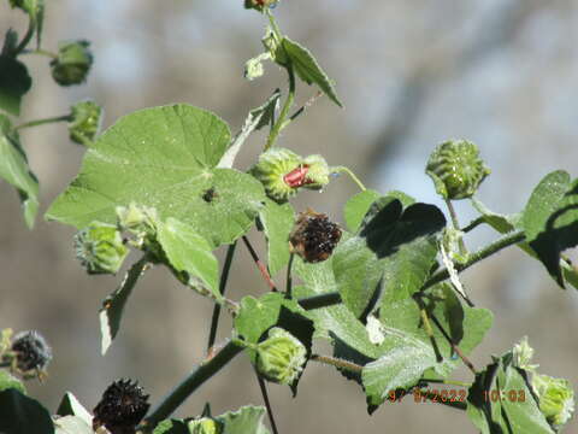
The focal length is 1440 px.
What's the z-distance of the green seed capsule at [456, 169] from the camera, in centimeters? Approximately 37.8 centimeters
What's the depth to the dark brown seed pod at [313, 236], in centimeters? Approximately 37.6 centimeters
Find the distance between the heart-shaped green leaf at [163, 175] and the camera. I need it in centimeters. Approximately 38.1 centimeters
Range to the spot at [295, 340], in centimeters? Approximately 36.0 centimeters
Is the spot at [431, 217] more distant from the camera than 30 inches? Nope
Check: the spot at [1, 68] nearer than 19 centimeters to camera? Nope
